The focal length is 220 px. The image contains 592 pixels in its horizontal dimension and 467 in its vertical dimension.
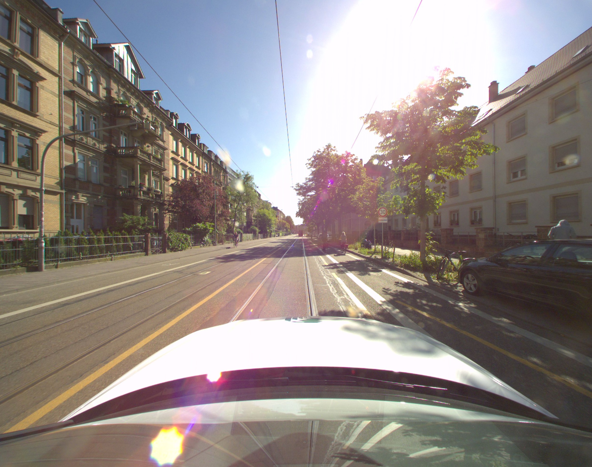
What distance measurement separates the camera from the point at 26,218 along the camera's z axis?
15285 millimetres

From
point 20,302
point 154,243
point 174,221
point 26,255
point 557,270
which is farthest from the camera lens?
point 174,221

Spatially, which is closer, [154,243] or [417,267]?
[417,267]

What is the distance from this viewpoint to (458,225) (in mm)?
21377

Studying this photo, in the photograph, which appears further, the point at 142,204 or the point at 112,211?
the point at 142,204

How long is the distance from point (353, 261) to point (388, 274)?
12.8 feet

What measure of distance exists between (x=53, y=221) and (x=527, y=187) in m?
31.9

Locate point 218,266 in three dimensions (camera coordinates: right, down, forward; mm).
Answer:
(-3841, 1610, 10474)

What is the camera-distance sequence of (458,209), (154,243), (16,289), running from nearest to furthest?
(16,289)
(154,243)
(458,209)

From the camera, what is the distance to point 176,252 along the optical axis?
59.1 ft

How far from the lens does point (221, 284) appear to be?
6.76 m

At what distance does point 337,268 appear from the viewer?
976cm

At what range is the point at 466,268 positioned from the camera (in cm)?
588

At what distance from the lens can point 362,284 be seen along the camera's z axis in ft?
22.6

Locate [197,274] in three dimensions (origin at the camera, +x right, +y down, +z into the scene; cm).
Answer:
(-396, 160, 854)

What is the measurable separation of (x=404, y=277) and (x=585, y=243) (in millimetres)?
4743

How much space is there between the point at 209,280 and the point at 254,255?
8.31m

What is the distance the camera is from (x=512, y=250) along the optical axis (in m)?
4.69

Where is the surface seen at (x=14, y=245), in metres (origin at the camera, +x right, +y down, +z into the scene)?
(-11.34, 0.51, 8.80)

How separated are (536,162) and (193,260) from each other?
22.6 m

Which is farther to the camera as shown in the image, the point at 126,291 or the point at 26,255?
the point at 26,255

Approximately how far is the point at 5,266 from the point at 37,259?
6.31 ft

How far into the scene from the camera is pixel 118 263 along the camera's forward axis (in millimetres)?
11537
